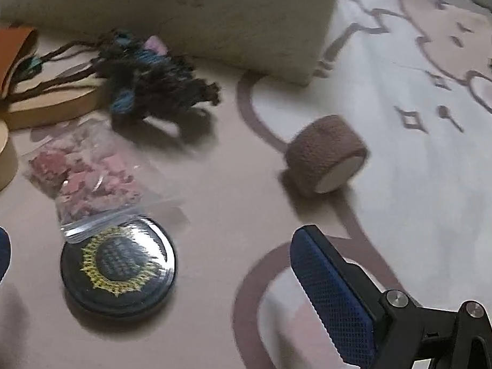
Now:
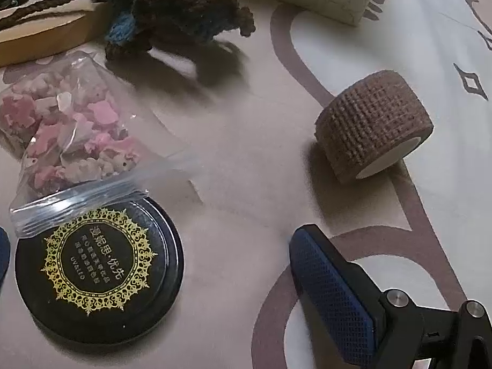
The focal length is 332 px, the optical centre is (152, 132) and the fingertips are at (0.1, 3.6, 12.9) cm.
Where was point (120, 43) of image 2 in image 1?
[123, 113]
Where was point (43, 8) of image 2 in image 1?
[61, 82]
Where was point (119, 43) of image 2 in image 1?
[122, 112]
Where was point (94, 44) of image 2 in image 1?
[102, 112]
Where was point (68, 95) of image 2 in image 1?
[88, 151]
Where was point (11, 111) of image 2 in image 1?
[46, 162]
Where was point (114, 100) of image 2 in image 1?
[122, 154]
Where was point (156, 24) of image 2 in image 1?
[149, 100]
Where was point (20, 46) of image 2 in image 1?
[45, 112]
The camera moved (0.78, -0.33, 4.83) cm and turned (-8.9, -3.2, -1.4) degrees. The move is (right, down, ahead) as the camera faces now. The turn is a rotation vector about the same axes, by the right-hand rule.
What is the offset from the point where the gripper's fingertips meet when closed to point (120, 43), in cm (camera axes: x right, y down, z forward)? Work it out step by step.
Same point in image 1: (123, 113)
Lens distortion: too large to triangulate
Depth ≈ 12.9 cm
Right of the camera = (x - centre x) · depth / focal length = (120 - 152) · 12.9 / 332 = -1.2 cm
Down from the camera = (y - centre y) · depth / focal length = (43 - 132) · 12.9 / 332 = -3.5 cm
Offset = (right, down, depth) - fingertips = (-1.2, -3.5, 12.9) - (0.1, 3.6, 12.9) = (-1.3, -7.1, 0.0) cm
Is that point where the fingertips would close? no
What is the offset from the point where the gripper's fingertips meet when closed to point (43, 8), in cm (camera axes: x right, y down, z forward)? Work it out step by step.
Same point in image 1: (61, 82)
Lens distortion: too large to triangulate
Depth ≈ 14.1 cm
Right of the camera ≈ -5.1 cm
Down from the camera ≈ -5.8 cm
Offset = (right, down, depth) - fingertips = (-5.1, -5.8, 14.1) - (0.1, 3.6, 12.9) = (-5.2, -9.4, 1.2) cm
Is that point where the fingertips would close? no
